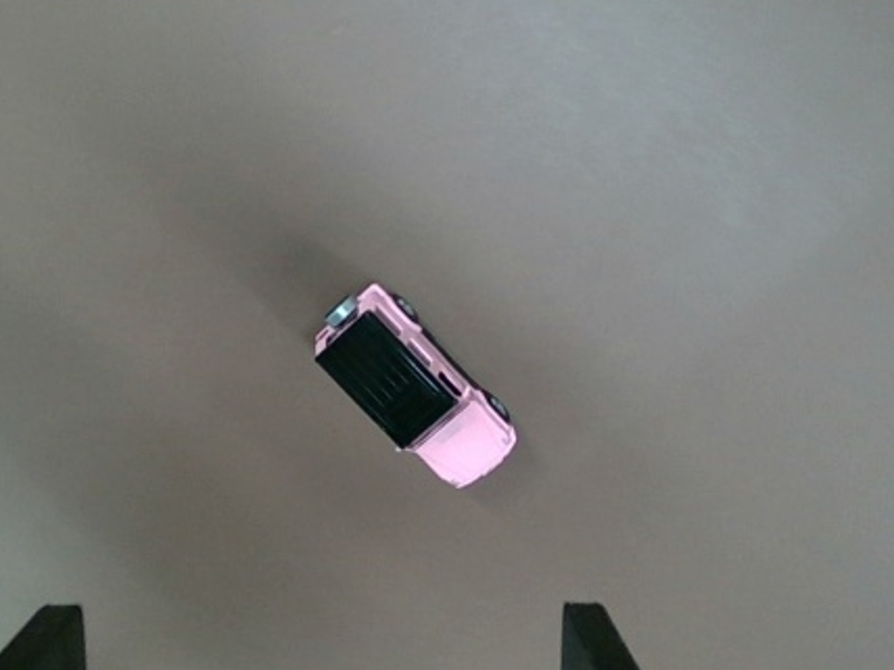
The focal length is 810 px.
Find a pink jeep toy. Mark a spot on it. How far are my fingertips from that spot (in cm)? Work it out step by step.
Where the fingertips would meet: at (325, 619), depth ≈ 16.4 cm
Pink jeep toy: at (377, 347), depth ≈ 43.1 cm
Ahead = object depth − fingertip depth = 43.1 − 16.4 = 26.7 cm
Right of the fingertips ≈ 1.1 cm
Down from the fingertips ≈ -4.4 cm
Distance = √(ahead² + right² + down²) = √(26.7² + 1.1² + (-4.4)²) = 27.1 cm
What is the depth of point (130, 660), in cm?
55.4
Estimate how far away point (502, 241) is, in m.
0.460
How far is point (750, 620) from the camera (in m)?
0.493
